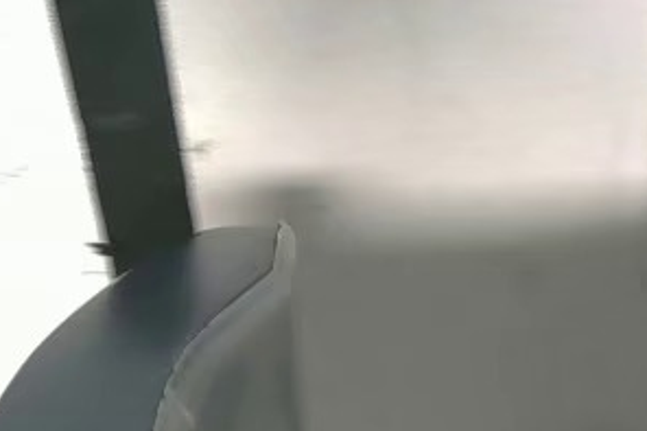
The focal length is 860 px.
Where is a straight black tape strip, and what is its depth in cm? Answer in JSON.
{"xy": [110, 47], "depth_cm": 15.5}
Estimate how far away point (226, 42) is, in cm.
15.4
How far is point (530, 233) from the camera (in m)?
0.173
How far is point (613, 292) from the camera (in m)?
0.180
